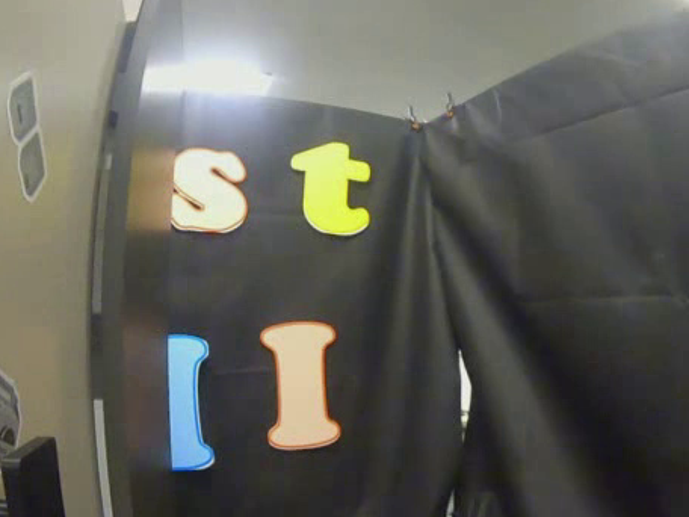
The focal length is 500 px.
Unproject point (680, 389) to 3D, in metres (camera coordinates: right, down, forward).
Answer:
(0.479, 0.167, 0.541)

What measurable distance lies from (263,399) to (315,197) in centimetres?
54.6

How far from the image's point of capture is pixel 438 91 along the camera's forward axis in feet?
4.711

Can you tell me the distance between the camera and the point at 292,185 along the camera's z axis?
3.725 feet

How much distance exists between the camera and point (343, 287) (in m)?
1.096

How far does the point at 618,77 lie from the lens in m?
0.741

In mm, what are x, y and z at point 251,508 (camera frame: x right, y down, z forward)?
(-183, 568, 840)

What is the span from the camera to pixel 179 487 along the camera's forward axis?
787 millimetres

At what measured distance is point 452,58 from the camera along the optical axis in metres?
1.457

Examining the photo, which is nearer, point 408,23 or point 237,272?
point 237,272

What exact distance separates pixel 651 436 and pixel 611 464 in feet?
0.323

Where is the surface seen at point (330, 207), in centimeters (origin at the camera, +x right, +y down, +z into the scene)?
(-3.2, -13.9, 115.7)

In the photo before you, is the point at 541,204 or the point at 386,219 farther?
the point at 386,219

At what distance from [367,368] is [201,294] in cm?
41.3

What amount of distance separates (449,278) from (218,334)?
0.543 meters

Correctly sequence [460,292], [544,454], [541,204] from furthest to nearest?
[460,292] > [541,204] > [544,454]

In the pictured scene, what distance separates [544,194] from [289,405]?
70.9cm

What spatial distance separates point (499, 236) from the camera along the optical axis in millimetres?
982

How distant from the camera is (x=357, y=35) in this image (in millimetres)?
1428

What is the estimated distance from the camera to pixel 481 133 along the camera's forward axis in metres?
1.112

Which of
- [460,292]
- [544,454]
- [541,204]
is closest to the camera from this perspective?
[544,454]

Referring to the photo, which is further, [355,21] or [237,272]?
[355,21]

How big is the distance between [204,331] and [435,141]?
2.737 ft
